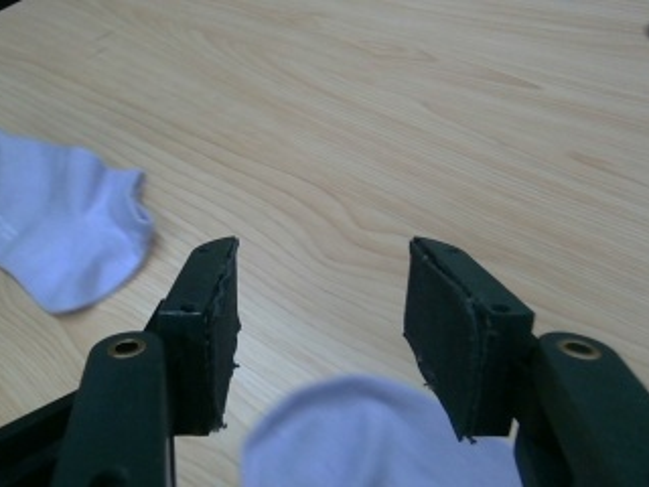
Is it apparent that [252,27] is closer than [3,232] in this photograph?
No

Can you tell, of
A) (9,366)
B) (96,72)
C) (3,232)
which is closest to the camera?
(9,366)

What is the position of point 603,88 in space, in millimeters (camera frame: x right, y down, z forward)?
(172, -96, 289)

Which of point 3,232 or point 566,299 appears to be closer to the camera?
point 566,299

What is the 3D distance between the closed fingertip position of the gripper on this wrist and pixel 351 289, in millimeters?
95

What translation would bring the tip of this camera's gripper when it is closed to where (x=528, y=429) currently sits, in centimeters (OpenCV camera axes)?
(3.3, 2.3, -4.1)

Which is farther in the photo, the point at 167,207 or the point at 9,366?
the point at 167,207

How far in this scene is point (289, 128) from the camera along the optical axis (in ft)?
0.913

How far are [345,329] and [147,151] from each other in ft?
0.572

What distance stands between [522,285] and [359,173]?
0.101 metres

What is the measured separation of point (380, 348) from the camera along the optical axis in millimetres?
188

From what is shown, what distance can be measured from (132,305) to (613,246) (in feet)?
0.745

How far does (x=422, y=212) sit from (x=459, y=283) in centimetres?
15.4

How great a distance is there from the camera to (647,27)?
0.327m

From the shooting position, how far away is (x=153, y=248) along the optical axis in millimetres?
224

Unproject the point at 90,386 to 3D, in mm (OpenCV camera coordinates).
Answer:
(-32, 20, 57)

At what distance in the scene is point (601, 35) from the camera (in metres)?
0.325

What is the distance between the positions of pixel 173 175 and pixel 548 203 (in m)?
0.206

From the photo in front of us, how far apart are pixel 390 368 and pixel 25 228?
20.8 cm

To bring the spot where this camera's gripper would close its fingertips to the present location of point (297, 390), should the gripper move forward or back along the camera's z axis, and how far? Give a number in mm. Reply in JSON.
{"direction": "forward", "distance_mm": 64}

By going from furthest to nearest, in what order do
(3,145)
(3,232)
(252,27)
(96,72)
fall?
(252,27) → (96,72) → (3,145) → (3,232)

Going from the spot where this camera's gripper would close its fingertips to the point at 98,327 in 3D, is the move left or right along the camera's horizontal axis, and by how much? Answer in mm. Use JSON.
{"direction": "left", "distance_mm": 104}

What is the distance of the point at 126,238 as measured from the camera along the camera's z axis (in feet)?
0.730

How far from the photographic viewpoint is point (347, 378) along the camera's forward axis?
176 mm

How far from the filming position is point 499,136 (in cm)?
26.5

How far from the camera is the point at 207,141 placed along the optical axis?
0.905 feet

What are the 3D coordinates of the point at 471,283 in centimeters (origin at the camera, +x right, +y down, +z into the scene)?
(2.6, 0.7, 8.2)
